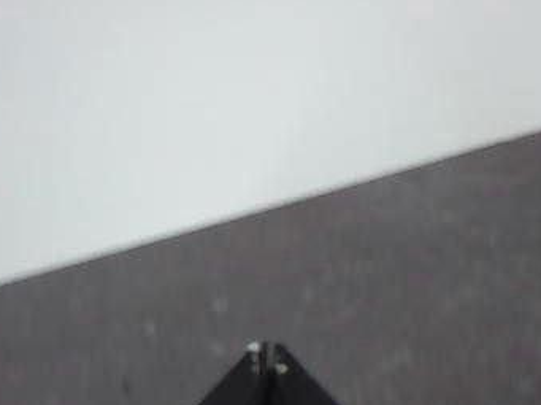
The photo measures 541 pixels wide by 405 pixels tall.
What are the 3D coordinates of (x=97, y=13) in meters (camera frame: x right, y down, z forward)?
(-0.175, -0.191, 0.736)

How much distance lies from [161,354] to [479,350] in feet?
0.84

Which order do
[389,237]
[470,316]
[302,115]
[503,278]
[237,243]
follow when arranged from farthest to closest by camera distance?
[302,115]
[237,243]
[389,237]
[503,278]
[470,316]

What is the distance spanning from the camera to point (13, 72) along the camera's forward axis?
0.73m

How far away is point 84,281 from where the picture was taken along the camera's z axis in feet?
2.49

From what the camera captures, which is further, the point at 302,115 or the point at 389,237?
the point at 302,115

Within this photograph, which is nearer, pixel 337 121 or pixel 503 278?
pixel 503 278

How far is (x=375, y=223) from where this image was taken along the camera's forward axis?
767 mm

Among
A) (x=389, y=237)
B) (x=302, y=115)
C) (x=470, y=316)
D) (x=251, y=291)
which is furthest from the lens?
(x=302, y=115)

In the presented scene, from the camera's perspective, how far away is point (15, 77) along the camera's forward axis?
733mm

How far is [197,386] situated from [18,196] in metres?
0.34

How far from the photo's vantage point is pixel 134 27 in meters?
0.75

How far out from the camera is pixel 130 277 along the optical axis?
0.75 metres

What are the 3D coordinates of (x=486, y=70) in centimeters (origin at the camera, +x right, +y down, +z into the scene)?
(26.1, -15.9, 88.1)

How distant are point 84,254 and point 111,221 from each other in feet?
0.16

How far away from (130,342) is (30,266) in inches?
9.08

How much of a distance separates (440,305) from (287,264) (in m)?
0.17

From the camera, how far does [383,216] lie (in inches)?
30.57

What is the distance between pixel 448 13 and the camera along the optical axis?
0.84 meters

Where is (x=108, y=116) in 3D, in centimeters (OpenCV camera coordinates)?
(-17.3, -9.1, 77.2)

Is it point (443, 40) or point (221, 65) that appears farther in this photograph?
point (443, 40)

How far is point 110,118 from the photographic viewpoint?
2.533 feet

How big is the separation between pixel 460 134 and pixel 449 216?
7.42 inches
